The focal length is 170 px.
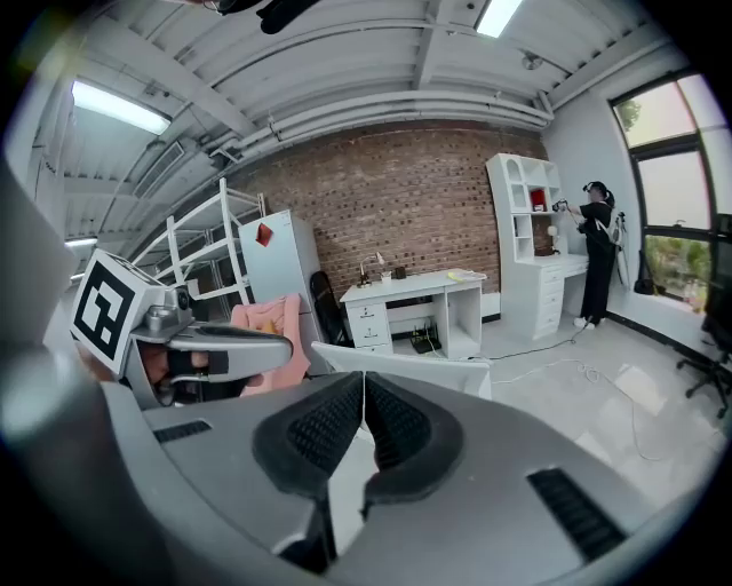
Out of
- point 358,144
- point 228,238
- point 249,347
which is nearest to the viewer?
point 249,347

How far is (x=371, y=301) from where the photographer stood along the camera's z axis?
4.684 feet

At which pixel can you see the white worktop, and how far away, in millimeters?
(418, 286), 1416 millimeters

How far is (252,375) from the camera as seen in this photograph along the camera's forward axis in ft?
0.416

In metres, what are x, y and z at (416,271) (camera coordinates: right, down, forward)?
(0.561, -0.192, 1.907)

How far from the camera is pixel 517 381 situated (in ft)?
3.214

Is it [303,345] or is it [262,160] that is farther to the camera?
[262,160]

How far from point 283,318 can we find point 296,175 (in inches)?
64.69

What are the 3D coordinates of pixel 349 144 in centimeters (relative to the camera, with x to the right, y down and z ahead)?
(-20.7, -164.7, 162.9)

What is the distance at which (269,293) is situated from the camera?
4.573 ft

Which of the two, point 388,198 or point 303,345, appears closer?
point 303,345

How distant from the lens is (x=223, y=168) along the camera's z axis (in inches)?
61.49

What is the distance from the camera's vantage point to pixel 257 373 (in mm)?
129

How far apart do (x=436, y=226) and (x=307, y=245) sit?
54.59 inches

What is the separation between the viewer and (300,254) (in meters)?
1.367

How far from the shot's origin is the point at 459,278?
1319 millimetres

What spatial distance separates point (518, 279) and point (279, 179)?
9.693 ft

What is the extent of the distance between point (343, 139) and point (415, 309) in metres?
2.144
